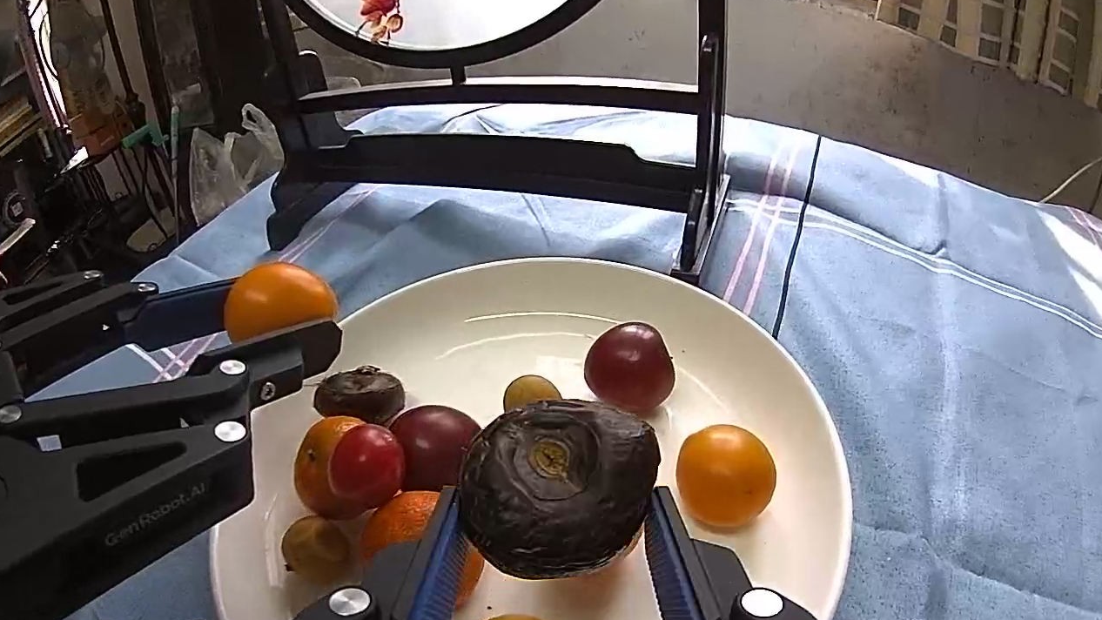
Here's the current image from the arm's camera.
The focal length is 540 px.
Operator: what depth is the red tomato near x=368, y=458 at
(in inches) Round it.
Robot: 7 inches
Operator: is the wrinkled dark brown fruit near x=556, y=486 thinner than 3.5 inches across
Write 1 for yes and 0 for no.
Robot: 1
